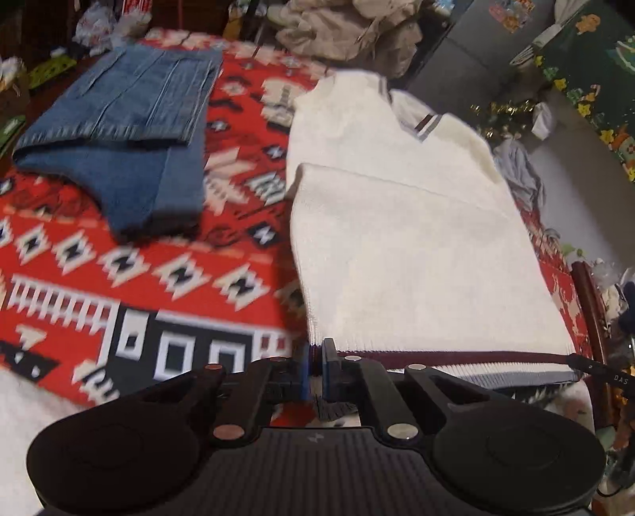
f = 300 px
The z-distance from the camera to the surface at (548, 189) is 106.8 cm.
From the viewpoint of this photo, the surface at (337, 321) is 18.0 cm away.
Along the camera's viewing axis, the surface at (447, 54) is 113.1 cm out.
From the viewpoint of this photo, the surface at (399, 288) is 21.4 cm away.
